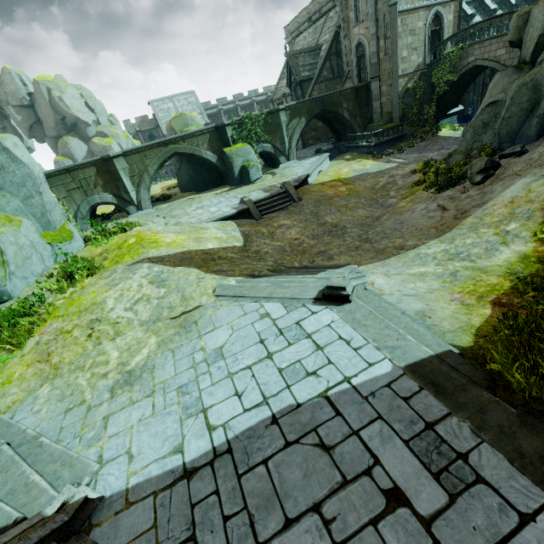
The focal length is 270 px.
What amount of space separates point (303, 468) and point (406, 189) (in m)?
16.6

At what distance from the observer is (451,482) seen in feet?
10.7

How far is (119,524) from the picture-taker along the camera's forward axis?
148 inches

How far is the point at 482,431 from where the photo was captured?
363 cm

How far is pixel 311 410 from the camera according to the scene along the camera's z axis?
4484 millimetres

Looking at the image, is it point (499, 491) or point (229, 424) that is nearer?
point (499, 491)

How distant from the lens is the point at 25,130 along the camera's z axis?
149 ft

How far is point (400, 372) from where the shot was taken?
183 inches

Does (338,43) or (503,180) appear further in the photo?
(338,43)

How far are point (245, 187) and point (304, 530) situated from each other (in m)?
21.7

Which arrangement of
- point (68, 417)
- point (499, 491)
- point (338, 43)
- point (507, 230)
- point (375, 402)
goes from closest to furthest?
point (499, 491) → point (375, 402) → point (68, 417) → point (507, 230) → point (338, 43)

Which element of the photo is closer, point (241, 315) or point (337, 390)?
point (337, 390)

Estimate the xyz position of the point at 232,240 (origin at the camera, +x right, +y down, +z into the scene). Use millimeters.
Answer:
(-1987, -1559, 13672)

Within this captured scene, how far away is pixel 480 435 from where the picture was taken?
11.8 ft

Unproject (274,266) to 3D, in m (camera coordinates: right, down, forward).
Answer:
(0.12, -0.22, 10.65)

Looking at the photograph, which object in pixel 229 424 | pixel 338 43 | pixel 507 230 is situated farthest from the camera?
pixel 338 43

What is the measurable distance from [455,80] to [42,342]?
33237mm

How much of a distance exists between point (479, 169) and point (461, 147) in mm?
5950

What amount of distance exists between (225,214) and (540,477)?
51.2 ft

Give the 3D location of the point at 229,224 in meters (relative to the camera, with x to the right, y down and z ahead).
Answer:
(-2.49, -2.73, 15.76)

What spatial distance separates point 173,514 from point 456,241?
9829 millimetres

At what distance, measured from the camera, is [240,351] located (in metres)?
6.07

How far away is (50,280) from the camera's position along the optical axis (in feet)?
34.7
